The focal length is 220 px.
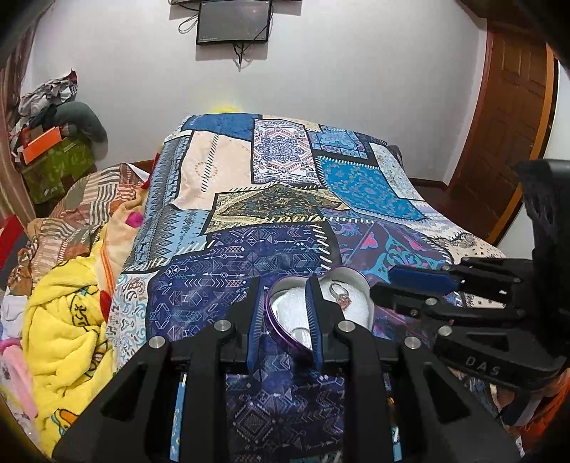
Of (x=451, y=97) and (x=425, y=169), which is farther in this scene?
(x=425, y=169)

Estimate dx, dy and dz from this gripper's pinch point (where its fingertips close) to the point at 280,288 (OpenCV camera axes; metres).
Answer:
(-0.005, 0.017, 0.059)

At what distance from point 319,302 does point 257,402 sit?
0.115m

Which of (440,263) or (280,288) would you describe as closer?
(280,288)

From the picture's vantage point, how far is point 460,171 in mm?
1566

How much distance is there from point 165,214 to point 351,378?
0.339 metres

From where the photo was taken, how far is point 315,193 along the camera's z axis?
425mm

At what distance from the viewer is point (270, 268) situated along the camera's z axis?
0.751 ft

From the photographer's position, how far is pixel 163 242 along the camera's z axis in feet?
0.875

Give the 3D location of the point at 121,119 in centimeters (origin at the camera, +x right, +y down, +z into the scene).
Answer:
(-107.3, -72.0, 98.6)

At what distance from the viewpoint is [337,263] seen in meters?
0.244

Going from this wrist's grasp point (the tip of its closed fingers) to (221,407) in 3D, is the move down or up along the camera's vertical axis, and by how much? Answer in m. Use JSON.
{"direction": "down", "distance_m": 0.017}

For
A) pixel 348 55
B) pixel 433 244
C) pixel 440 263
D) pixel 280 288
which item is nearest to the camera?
pixel 280 288

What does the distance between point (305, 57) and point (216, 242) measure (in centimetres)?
130.4

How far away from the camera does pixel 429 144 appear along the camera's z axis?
5.016 ft

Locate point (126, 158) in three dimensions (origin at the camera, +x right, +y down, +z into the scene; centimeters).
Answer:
(-111.6, -49.7, 117.6)

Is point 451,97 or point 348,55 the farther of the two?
point 451,97

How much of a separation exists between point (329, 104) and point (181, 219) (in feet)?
4.294

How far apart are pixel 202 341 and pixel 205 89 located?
1.379 metres

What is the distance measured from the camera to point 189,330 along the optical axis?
0.173 m

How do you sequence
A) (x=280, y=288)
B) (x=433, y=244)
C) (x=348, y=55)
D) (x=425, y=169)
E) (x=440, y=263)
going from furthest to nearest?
1. (x=425, y=169)
2. (x=348, y=55)
3. (x=433, y=244)
4. (x=440, y=263)
5. (x=280, y=288)

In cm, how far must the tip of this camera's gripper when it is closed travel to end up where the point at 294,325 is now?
6.3

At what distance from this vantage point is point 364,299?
0.625ft

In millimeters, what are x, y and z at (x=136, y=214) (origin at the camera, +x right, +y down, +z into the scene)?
(-335, -34, 409)

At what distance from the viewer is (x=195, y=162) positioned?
1.492 feet

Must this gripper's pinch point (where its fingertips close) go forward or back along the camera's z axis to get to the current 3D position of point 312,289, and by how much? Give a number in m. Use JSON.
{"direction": "back", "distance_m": 0.021}

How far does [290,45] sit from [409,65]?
2.872 feet
